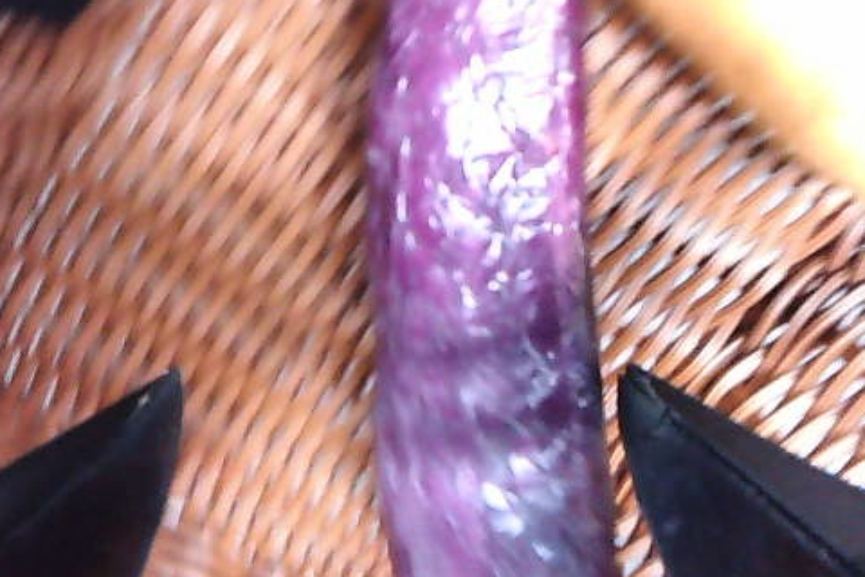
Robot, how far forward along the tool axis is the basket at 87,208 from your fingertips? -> 0.7 inches.
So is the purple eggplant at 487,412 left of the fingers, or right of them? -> Right.
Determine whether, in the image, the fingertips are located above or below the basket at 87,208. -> Below.
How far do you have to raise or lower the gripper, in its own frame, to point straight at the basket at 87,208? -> Up 1.0 inches.
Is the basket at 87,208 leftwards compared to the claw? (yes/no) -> Yes.
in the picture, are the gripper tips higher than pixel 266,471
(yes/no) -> Yes.
